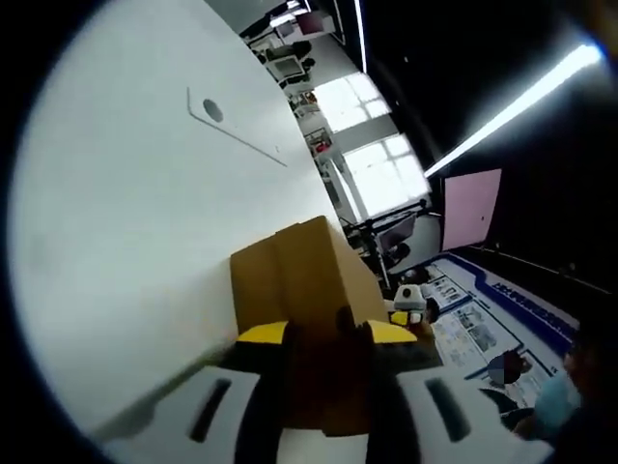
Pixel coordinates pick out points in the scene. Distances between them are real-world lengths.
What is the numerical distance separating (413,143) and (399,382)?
5073 millimetres

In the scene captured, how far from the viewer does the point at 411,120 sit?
3.60m

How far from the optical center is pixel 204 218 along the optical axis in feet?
0.62

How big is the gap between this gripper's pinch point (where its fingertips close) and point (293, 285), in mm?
25

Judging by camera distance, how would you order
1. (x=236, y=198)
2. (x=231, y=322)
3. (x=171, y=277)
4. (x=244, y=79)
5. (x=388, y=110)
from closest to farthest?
(x=171, y=277), (x=231, y=322), (x=236, y=198), (x=244, y=79), (x=388, y=110)

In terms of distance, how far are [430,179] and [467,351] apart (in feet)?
12.82

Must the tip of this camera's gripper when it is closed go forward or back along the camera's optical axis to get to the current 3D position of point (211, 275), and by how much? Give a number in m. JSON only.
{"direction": "forward", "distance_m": 0.050}

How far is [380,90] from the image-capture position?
407.1 cm

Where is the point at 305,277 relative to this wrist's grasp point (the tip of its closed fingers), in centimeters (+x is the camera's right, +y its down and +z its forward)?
(-0.9, -2.3, 0.2)

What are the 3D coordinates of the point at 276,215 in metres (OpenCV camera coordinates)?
(-0.087, -0.035, 0.370)

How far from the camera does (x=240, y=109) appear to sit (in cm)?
36.2

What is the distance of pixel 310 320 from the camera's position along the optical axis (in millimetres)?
118

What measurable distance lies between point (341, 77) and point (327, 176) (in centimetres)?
401.2

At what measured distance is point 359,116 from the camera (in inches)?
169.88

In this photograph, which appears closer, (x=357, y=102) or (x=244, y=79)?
(x=244, y=79)

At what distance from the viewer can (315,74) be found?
4.20 metres

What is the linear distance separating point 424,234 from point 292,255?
15.739 feet

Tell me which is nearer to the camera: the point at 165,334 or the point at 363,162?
the point at 165,334

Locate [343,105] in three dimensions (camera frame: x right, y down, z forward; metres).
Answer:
(0.487, -3.181, 4.335)

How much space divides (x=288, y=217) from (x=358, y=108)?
16.466 ft

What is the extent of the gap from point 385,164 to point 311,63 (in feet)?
9.30

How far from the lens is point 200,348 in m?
0.12

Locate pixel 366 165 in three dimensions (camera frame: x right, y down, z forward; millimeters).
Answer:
(990, -1573, 4465)

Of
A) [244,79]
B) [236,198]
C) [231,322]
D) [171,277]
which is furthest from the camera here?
[244,79]

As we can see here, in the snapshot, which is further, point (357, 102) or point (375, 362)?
point (357, 102)

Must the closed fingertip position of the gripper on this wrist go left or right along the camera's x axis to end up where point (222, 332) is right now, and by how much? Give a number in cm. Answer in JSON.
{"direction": "left", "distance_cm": 9.1}

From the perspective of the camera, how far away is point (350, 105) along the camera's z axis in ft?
14.15
